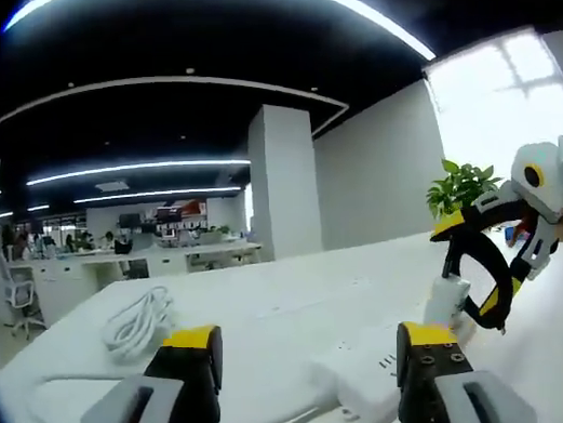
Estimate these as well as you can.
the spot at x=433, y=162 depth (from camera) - 2.11 m
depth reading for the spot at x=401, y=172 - 2.54 m
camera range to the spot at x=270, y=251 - 2.90 m
